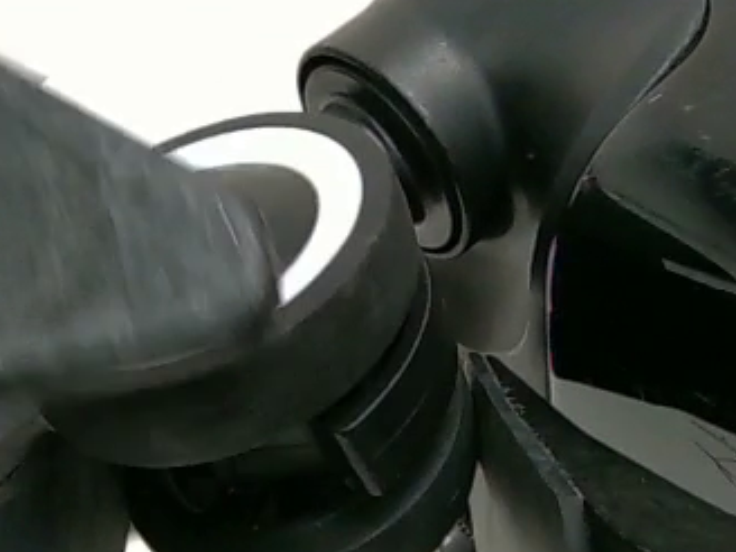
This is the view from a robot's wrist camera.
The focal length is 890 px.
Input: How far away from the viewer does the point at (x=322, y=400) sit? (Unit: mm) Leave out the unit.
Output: 102
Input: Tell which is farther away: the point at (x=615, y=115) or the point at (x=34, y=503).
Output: point at (x=615, y=115)
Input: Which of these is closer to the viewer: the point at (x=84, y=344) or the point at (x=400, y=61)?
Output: point at (x=84, y=344)
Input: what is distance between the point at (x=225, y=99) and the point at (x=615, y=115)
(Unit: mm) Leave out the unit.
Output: 426
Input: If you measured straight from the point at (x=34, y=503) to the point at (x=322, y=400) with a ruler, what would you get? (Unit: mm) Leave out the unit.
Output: 33
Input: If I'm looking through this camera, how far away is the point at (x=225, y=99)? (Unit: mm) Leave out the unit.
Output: 535
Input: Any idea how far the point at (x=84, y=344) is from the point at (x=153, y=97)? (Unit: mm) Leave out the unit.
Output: 508
